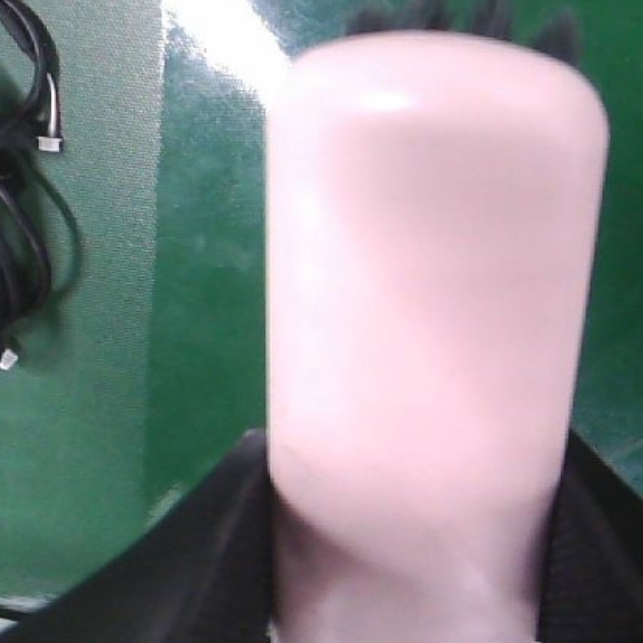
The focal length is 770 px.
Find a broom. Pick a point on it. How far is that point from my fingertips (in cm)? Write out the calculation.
Where the fingertips would meet: at (405, 481), depth: about 12.0 cm
Broom: at (429, 285), depth: about 8.3 cm
Ahead = object depth - fingertip depth = 8.3 - 12.0 = -3.7 cm
Right of the fingertips: about 0.3 cm
Down from the fingertips: about -3.1 cm
Total distance = sqrt(ahead^2 + right^2 + down^2) = sqrt((-3.7)^2 + 0.3^2 + (-3.1)^2) = 4.8 cm
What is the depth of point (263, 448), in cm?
10.7
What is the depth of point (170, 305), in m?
0.264
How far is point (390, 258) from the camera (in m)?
0.082
